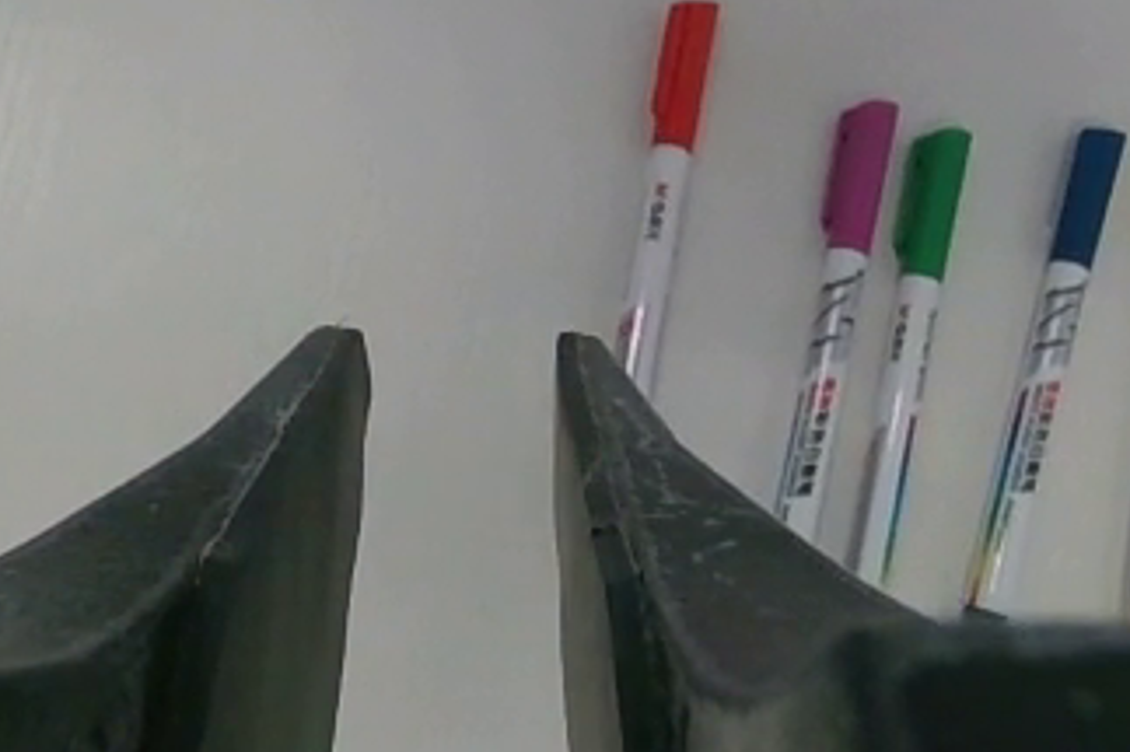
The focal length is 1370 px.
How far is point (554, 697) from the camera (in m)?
0.322
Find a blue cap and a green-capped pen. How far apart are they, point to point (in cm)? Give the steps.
Blue cap: pixel (1096, 155), depth ≈ 36.7 cm
Green-capped pen: pixel (942, 155), depth ≈ 35.7 cm
Difference in the image plane ≈ 4.5 cm
Depth difference = 36.7 - 35.7 = 1.0 cm
Distance = √(difference in the image plane² + depth difference²) = √(4.5² + 1.0²) = 4.6 cm
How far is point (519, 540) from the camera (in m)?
0.329
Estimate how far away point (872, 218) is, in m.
0.354
